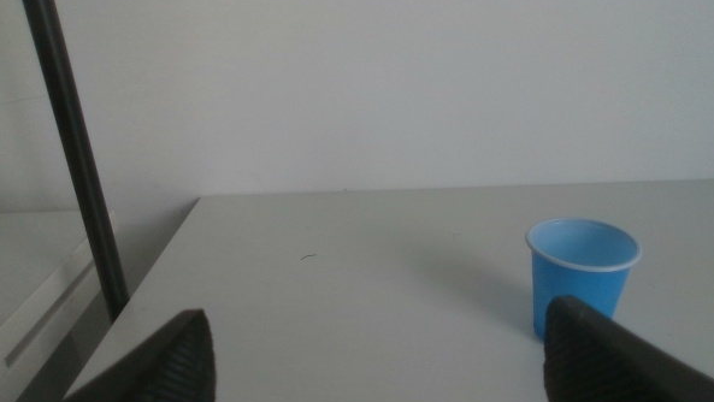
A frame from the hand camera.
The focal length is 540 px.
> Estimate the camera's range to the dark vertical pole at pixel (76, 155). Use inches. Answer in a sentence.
From where the picture was taken, the dark vertical pole at pixel (76, 155) is about 16.0 inches away.
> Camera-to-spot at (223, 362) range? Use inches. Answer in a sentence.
The distance between the lens and the spot at (223, 362) is 15.2 inches.
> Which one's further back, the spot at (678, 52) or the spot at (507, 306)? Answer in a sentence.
Of the spot at (678, 52) and the spot at (507, 306), the one farther from the camera is the spot at (678, 52).
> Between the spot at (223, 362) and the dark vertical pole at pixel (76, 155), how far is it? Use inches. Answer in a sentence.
The distance from the dark vertical pole at pixel (76, 155) to the spot at (223, 362) is 7.3 inches.
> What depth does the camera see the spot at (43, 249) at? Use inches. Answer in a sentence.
Measured from the camera, the spot at (43, 249) is 21.5 inches away.
